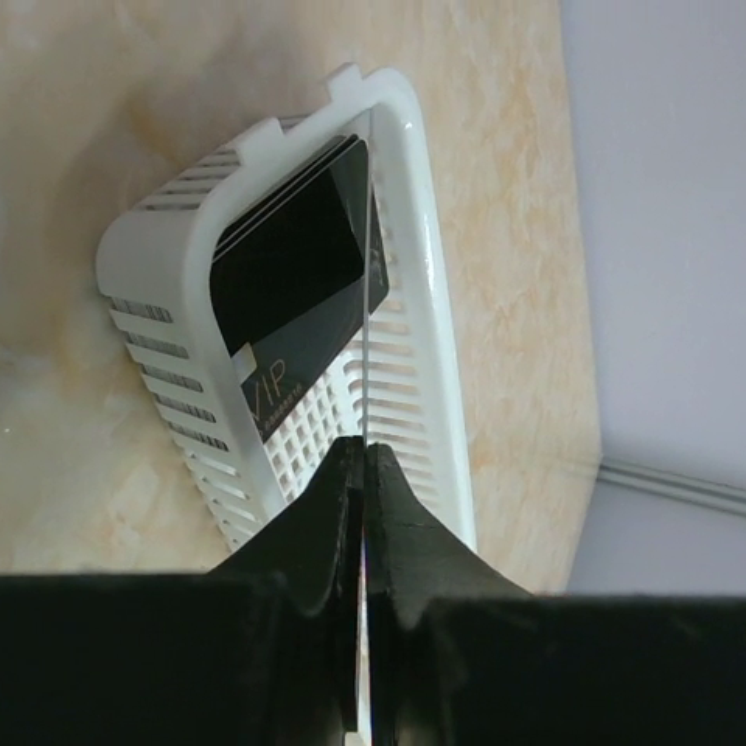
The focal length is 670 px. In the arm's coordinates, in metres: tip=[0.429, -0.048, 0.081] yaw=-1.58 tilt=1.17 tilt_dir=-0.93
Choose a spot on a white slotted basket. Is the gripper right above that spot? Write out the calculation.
White slotted basket: pixel (250, 473)
Where the gripper would land: (200, 426)
Gap right in the picture ≈ -0.005 m (as if seen from straight overhead; perspective puts the point's pixel right of the landing spot)
Gap up in the picture ≈ -0.007 m
Picture right, in the arm's axes = (cos(yaw), sin(yaw)) = (cos(-1.58), sin(-1.58)) = (-0.009, -1.000)
Picture up, in the arm's axes = (-sin(yaw), cos(yaw)) = (1.000, -0.009)
Move = gap right × picture right + gap up × picture up = -0.005 × (-0.009, -1.000) + (-0.007) × (1.000, -0.009) = (-0.007, 0.005) m
New position = tip + move = (0.429, -0.048) + (-0.007, 0.005) = (0.422, -0.043) m
Length of the move = √((-0.007)² + 0.005²) = 0.009 m
Lined up (within 0.02 m)? 0.009 < 0.02, so yes
